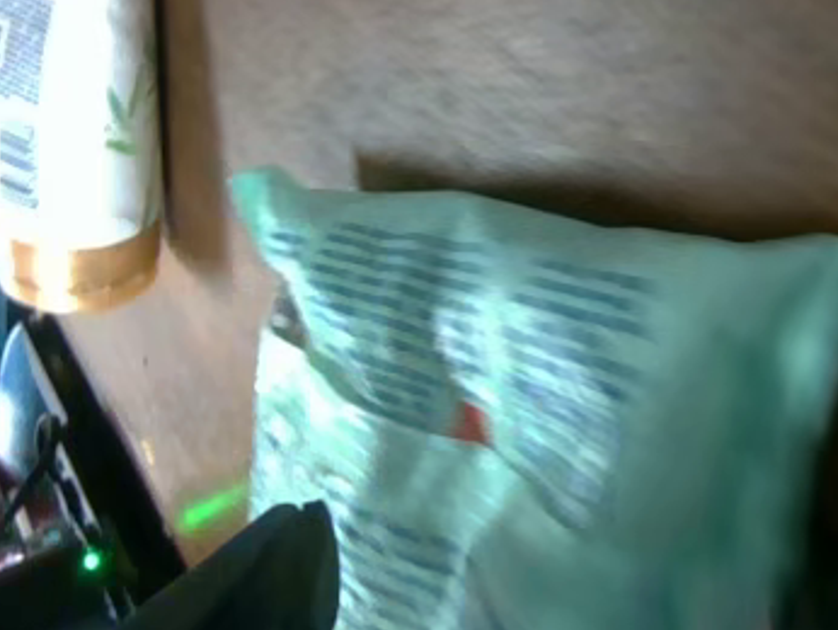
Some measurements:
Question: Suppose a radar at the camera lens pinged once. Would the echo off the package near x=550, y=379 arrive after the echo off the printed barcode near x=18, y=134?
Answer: No.

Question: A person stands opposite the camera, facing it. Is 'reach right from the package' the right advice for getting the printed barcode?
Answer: Yes.

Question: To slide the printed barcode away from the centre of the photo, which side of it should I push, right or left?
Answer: Right.

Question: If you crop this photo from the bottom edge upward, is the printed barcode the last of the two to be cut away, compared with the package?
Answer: Yes.

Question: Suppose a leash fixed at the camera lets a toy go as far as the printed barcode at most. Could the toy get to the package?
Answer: Yes.

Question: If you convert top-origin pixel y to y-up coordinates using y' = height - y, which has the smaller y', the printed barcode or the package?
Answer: The package.

